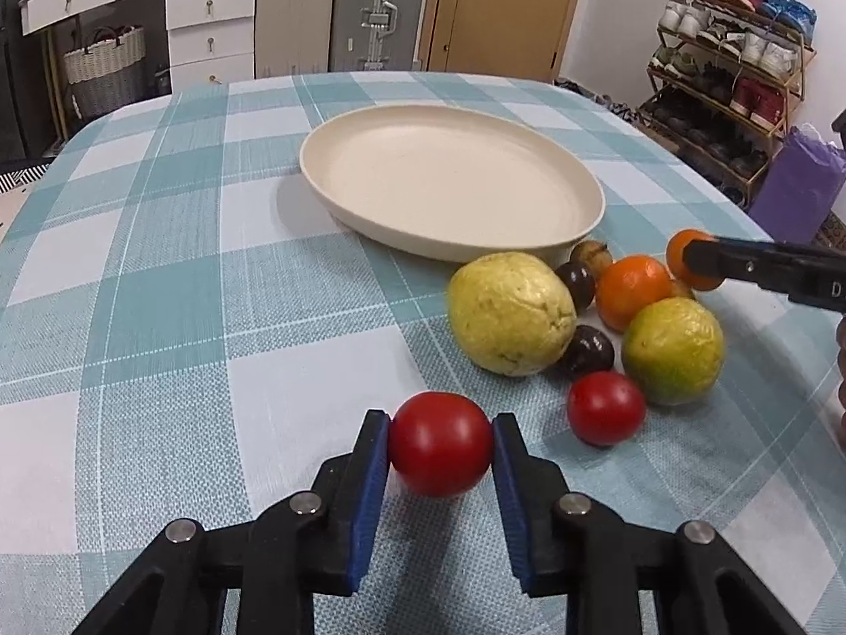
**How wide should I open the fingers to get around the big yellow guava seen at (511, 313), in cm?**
5.5 centimetres

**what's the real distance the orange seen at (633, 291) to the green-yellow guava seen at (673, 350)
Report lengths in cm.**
4.3 centimetres

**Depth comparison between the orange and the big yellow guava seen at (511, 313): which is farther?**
the orange

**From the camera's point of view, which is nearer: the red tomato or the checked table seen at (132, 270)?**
the red tomato

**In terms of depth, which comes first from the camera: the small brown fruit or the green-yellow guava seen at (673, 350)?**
the green-yellow guava

